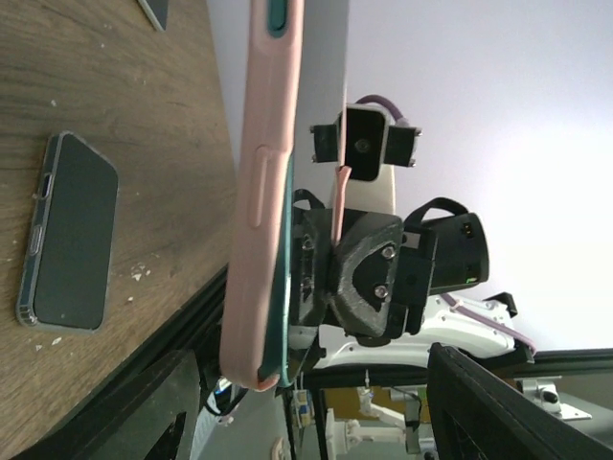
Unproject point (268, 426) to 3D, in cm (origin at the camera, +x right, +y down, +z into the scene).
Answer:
(-8.5, 39.3, 75.7)

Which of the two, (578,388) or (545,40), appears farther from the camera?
(578,388)

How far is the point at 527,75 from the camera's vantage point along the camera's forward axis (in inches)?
27.04

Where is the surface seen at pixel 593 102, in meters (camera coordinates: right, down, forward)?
(0.521, -0.242, 0.683)

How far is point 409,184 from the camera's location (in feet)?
2.468

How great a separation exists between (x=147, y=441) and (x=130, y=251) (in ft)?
1.096

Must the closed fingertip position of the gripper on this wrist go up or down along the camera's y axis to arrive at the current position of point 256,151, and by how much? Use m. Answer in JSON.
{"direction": "up", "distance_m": 0.053}

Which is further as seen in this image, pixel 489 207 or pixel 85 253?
pixel 489 207

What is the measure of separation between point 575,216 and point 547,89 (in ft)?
0.821

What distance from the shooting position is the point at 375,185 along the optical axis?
9.02 inches

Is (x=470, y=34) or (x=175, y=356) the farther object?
(x=470, y=34)

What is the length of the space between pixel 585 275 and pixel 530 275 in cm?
10.8

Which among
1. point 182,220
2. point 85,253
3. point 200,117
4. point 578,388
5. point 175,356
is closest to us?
point 175,356

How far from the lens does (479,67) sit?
0.693m

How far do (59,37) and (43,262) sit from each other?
0.187m

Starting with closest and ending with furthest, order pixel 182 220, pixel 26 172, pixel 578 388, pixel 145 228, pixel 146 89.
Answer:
pixel 26 172 → pixel 145 228 → pixel 146 89 → pixel 182 220 → pixel 578 388

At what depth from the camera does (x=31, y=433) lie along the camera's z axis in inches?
9.51

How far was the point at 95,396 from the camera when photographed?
30.1cm

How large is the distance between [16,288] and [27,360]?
1.89 inches

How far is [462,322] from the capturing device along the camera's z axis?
1.358ft

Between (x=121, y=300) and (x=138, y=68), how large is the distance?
258mm

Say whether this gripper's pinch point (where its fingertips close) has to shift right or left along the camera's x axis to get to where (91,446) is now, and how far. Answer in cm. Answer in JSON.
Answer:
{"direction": "left", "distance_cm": 3.2}

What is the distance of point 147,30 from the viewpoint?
17.59 inches

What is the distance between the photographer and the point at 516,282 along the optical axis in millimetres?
772

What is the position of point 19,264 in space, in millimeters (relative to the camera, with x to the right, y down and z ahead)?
(-192, 21, 245)

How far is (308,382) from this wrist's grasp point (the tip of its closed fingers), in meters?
0.800

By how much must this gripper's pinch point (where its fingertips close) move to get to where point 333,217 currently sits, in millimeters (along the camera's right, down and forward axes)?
(9, -41, 53)
